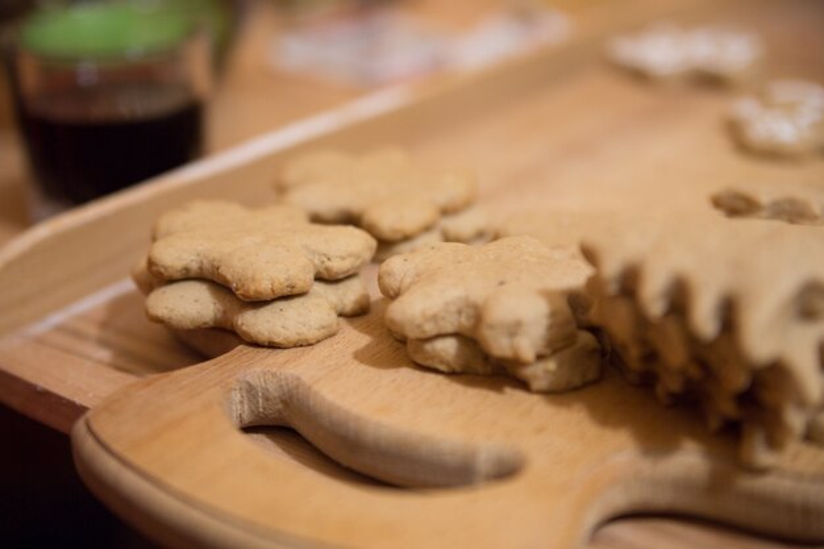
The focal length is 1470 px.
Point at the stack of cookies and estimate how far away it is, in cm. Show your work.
Location: (252, 273)
Opposite edges: (136, 267), (362, 281)
Apparent span = √((362 - 136)² + (281 - 267)²) = 226 px
Physical span ≈ 6.0 cm
Distance = focal length × physical span / apparent span = 1470 × 6.0 / 226 = 39.0 cm
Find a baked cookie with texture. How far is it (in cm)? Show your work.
Location: (256, 248)
Opposite edges: (153, 242), (371, 256)
Apparent span = √((371 - 153)² + (256 - 242)²) = 218 px
Physical span ≈ 5.8 cm
Distance = focal length × physical span / apparent span = 1470 × 5.8 / 218 = 39.1 cm
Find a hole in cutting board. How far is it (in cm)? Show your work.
Location: (358, 439)
Opposite edges: (229, 402), (514, 473)
Apparent span = √((514 - 229)² + (473 - 402)²) = 294 px
Physical span ≈ 7.0 cm
Distance = focal length × physical span / apparent span = 1470 × 7.0 / 294 = 35.0 cm
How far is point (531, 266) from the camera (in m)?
0.372
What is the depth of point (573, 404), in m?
0.356
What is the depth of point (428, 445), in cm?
34.2
